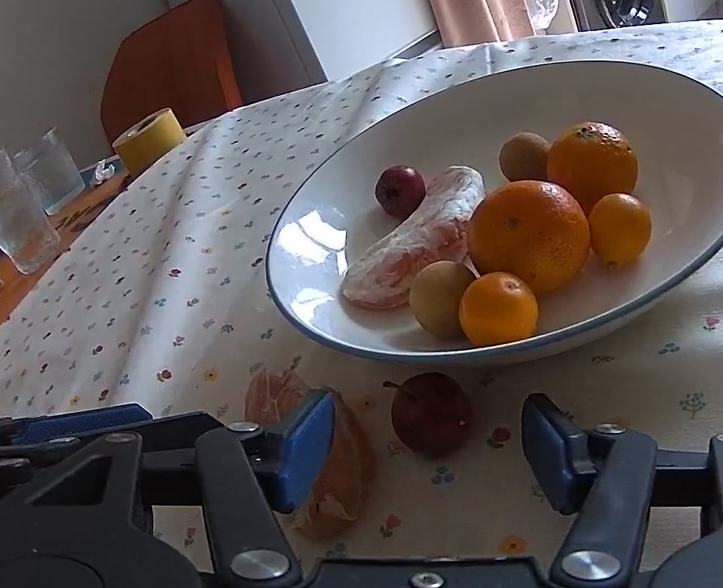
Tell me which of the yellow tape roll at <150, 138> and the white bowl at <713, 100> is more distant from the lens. The yellow tape roll
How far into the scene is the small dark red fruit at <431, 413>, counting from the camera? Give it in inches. ~6.8 in
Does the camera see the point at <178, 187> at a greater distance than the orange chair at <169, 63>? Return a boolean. False
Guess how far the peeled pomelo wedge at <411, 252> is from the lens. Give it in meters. ~0.221 m
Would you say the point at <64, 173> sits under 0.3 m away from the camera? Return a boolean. False
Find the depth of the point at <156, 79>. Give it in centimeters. ~119.2 cm
